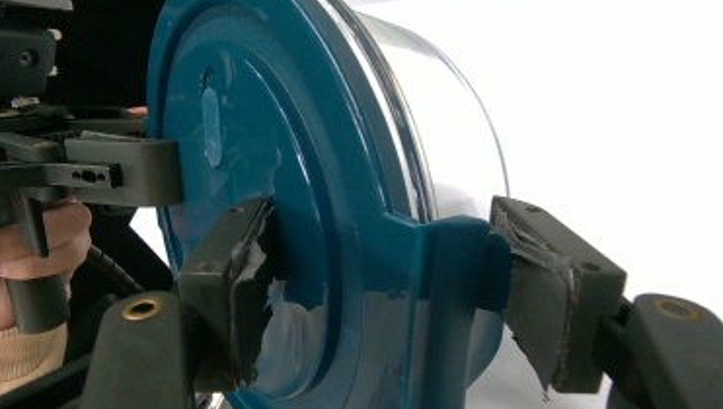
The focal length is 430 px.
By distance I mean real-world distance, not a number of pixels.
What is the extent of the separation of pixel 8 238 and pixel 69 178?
0.077 meters

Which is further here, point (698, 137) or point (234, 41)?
point (698, 137)

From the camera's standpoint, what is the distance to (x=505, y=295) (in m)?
0.083

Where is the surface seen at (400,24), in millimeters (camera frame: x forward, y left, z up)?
(280, -26, 119)

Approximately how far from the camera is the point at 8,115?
0.588ft

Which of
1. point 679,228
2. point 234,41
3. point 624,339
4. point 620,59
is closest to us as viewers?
point 624,339

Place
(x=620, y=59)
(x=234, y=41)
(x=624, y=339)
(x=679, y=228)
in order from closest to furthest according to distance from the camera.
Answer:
(x=624, y=339), (x=234, y=41), (x=679, y=228), (x=620, y=59)

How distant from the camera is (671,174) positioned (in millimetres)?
148

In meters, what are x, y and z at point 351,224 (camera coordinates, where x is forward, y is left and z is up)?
(0.076, 0.002, -0.004)

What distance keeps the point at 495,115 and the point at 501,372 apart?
0.115 m

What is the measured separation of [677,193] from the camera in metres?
0.144

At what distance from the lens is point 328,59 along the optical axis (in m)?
0.075

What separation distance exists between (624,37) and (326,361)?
178 mm

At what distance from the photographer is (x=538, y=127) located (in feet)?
0.612

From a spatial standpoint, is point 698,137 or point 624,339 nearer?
point 624,339

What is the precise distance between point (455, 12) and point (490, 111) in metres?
0.082

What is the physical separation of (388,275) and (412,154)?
0.85 inches

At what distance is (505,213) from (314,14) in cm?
5.6

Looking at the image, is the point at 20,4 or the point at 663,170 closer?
the point at 663,170

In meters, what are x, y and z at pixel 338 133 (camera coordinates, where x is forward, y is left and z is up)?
(0.076, 0.004, 0.013)

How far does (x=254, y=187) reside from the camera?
10.1 centimetres

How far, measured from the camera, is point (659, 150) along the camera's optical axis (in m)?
0.153

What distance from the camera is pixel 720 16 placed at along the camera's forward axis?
0.159 m
